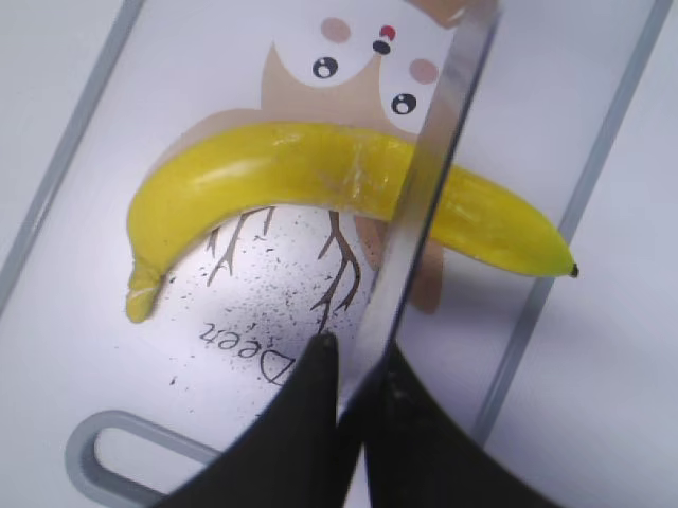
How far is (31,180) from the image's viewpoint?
0.23 m

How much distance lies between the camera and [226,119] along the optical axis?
0.23 m

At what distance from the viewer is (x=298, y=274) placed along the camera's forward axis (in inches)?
9.00

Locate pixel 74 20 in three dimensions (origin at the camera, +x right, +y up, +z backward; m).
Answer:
(-0.116, 0.094, -0.227)

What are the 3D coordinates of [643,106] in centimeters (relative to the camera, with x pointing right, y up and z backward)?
(13.8, 6.0, -24.0)

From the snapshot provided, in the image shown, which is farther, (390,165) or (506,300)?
(506,300)

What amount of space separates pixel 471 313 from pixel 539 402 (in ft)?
0.18

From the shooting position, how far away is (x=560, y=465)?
243 mm

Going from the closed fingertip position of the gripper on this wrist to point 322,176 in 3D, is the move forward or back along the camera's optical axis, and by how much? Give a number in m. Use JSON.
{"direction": "forward", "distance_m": 0.079}

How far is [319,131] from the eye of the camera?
0.20 m

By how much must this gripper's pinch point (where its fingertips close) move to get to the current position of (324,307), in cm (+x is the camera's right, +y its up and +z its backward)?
(-1.0, 0.2, -10.9)

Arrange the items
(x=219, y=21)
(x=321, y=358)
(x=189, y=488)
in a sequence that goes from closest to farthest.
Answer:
(x=189, y=488), (x=321, y=358), (x=219, y=21)

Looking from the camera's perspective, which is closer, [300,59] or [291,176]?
[291,176]

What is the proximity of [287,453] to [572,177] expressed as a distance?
0.21 m

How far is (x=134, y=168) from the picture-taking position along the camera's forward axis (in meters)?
0.23

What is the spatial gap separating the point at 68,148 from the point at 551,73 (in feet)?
0.71

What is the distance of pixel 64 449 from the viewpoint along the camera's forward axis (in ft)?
0.74

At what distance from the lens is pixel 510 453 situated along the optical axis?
0.24 metres

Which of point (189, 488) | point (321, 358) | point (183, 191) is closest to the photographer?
point (189, 488)

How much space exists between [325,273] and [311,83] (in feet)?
0.28

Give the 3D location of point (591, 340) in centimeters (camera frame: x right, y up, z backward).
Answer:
(11.5, -4.7, -24.3)

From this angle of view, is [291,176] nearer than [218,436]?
Yes

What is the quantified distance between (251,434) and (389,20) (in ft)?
0.65

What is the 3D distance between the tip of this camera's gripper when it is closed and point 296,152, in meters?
0.10

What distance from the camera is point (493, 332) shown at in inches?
9.24

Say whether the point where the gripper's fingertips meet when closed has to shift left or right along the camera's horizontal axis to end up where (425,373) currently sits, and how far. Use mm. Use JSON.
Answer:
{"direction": "right", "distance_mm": 35}

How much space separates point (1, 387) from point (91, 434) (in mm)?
43
